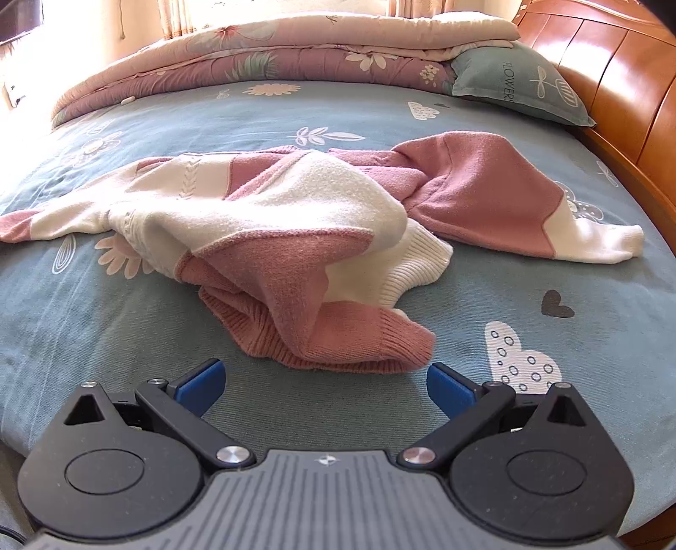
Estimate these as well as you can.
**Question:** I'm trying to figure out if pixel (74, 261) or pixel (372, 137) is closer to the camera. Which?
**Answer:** Pixel (74, 261).

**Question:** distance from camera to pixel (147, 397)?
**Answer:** 7.4 cm.

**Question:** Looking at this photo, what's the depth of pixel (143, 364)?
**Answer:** 21.4 cm.

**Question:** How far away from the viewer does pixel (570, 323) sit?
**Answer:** 23.6 cm.

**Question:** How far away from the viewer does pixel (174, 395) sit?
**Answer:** 8.9 cm.

